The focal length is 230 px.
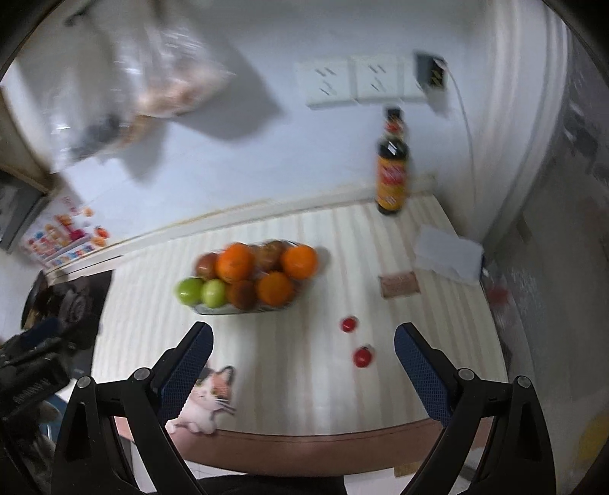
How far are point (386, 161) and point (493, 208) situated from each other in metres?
0.268

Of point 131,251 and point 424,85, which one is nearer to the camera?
point 424,85

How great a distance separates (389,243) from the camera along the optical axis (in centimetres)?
46.0

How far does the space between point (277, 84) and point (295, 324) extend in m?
0.417

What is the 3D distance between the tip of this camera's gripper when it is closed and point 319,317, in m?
0.284

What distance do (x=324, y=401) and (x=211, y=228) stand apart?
481 millimetres

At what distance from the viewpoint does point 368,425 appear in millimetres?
285

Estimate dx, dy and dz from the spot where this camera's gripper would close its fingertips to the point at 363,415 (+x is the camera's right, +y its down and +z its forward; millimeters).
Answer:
(92, 203, 167)

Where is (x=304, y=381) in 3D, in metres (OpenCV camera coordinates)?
(0.003, 0.197, 0.346)

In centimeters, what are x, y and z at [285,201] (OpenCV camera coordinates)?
(-4.0, -13.2, 53.2)

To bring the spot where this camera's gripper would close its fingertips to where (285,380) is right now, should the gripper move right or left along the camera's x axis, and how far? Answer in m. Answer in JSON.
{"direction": "left", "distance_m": 0.030}

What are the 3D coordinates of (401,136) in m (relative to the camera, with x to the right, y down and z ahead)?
(0.178, -0.222, 0.357)

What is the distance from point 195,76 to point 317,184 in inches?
13.68

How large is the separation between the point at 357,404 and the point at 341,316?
0.508ft

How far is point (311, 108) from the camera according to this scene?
1.170 feet

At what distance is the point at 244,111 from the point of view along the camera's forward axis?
35.0 cm

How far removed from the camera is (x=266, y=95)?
32.8cm

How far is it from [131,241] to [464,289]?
87.5 centimetres

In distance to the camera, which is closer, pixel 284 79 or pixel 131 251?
pixel 284 79

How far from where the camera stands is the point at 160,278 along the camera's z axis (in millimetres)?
529

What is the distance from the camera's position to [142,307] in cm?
49.0

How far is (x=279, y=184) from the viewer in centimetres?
50.1

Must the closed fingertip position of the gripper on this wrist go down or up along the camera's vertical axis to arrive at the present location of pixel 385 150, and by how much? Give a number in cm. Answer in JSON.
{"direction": "up", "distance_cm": 23.4}

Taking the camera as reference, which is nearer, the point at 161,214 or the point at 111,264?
the point at 161,214

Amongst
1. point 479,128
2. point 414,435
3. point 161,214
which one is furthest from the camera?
point 161,214

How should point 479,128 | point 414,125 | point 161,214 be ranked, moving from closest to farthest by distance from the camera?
point 479,128, point 414,125, point 161,214

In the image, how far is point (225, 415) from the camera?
327 mm
